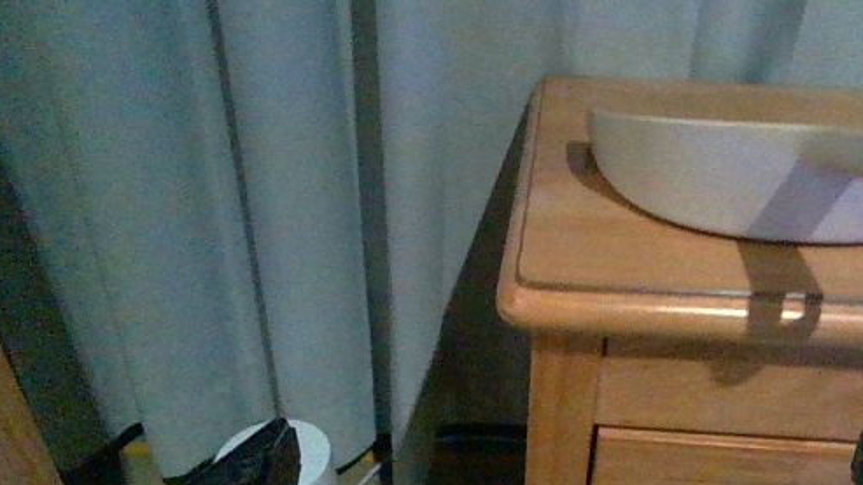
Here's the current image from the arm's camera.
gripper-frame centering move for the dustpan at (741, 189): 4 inches right, 2 inches down
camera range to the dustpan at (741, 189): 13 inches
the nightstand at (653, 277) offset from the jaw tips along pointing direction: 8 inches
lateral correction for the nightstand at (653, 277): Right
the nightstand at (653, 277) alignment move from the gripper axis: 2 inches right, 3 inches down
